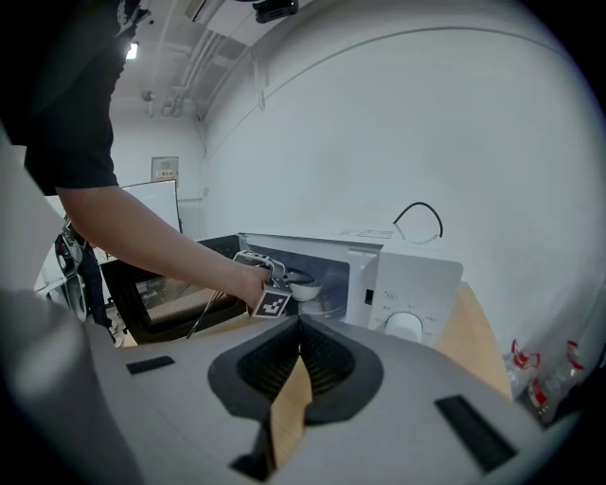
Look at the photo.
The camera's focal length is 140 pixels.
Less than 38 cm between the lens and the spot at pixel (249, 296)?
Yes.
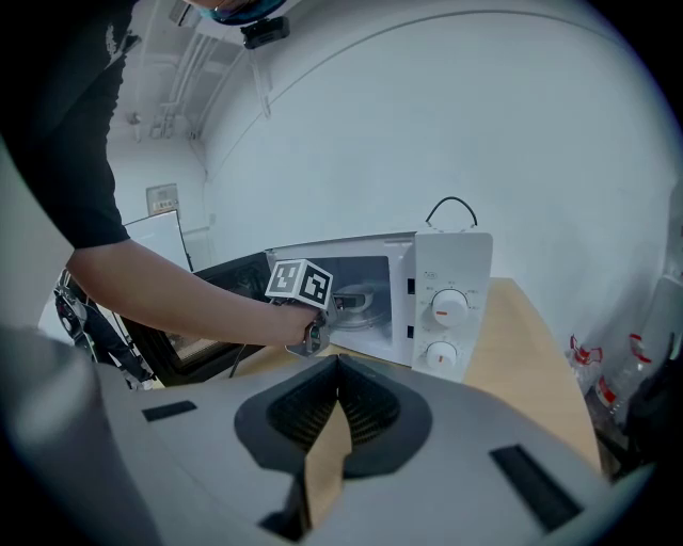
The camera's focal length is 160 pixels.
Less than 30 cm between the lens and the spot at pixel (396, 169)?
No.
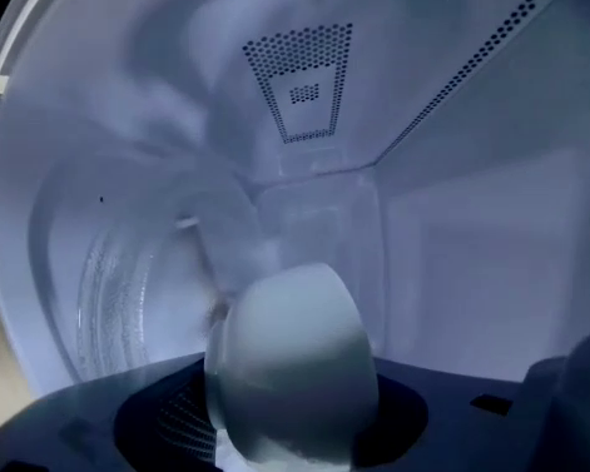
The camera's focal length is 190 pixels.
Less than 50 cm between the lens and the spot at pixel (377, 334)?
Yes.
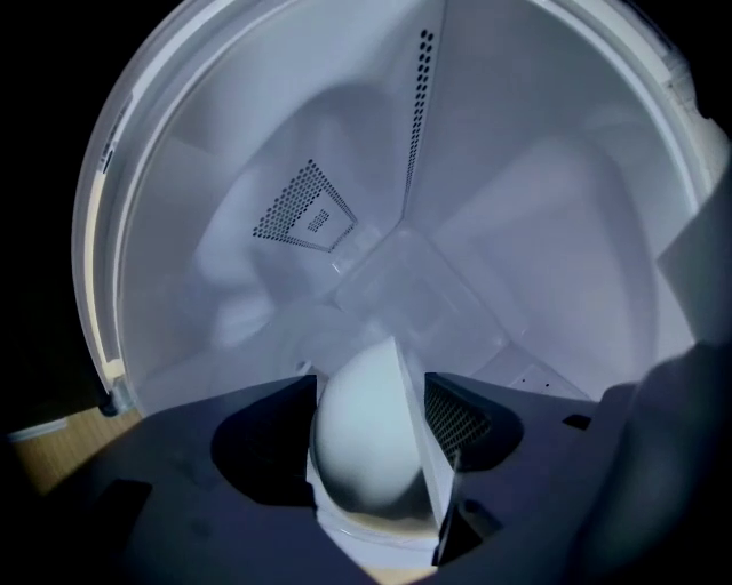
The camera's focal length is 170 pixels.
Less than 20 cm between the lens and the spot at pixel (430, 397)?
Yes.
